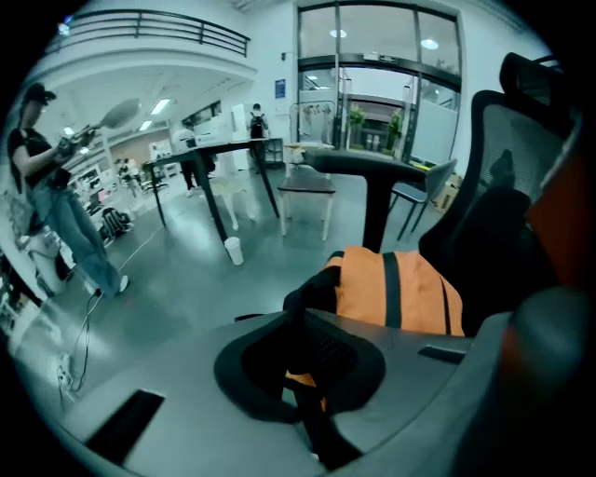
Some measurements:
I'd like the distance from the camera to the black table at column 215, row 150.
Maybe 63.5 cm.

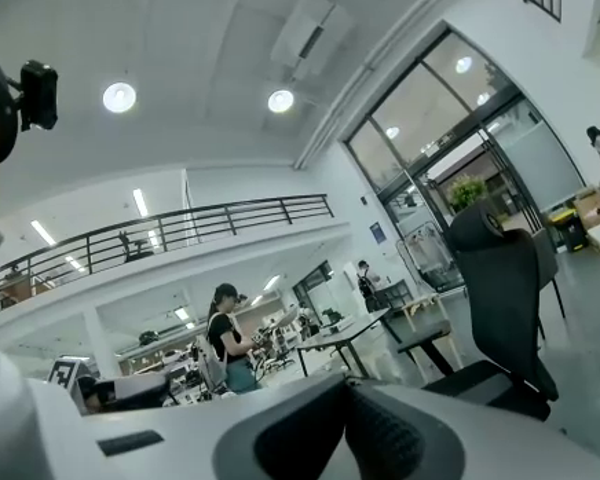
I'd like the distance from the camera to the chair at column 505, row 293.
Maybe 47.9 cm.

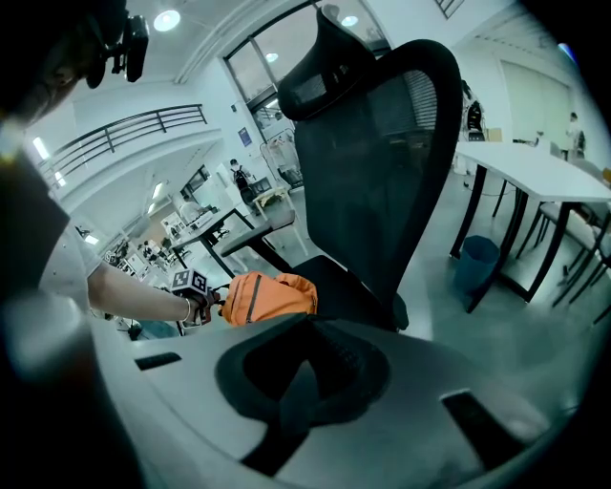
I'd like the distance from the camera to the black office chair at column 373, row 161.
Maybe 23.4 cm.

